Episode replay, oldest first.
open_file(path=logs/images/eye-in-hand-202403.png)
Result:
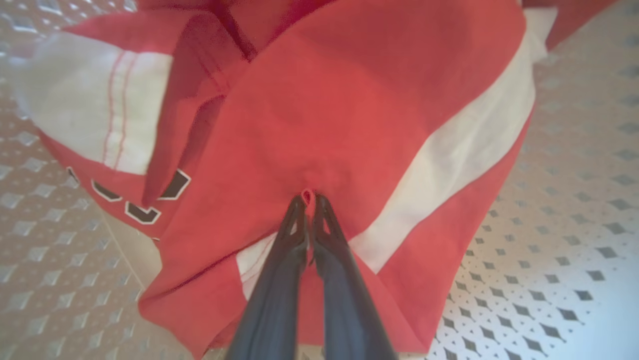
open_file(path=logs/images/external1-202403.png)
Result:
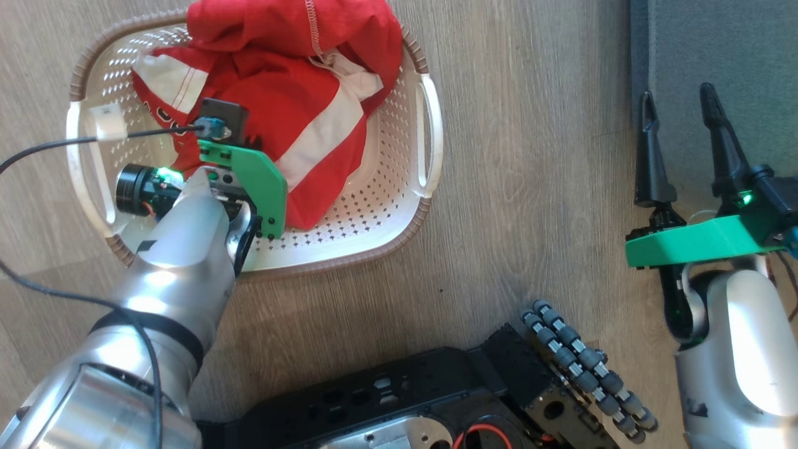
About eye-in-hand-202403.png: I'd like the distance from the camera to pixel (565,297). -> That's 125 millimetres.
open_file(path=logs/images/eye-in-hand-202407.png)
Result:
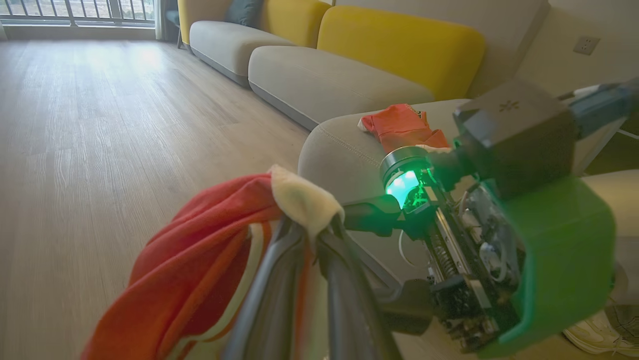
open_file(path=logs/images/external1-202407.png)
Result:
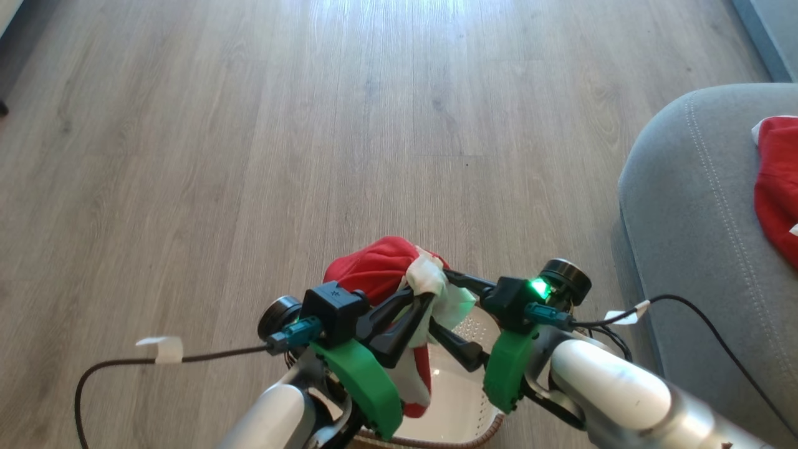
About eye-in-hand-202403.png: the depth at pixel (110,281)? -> 140 millimetres from the camera.
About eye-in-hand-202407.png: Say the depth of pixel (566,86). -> Around 1323 millimetres.
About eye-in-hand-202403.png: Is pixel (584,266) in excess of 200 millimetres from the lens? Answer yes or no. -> No
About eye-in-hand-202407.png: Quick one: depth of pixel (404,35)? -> Estimated at 1431 millimetres.
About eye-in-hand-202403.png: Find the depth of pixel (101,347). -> That's 122 millimetres.
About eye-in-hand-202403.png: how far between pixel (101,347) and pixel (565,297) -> I get 250 millimetres.
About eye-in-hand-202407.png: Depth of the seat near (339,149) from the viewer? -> Depth: 646 millimetres.
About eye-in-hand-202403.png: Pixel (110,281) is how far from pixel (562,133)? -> Just about 266 millimetres.
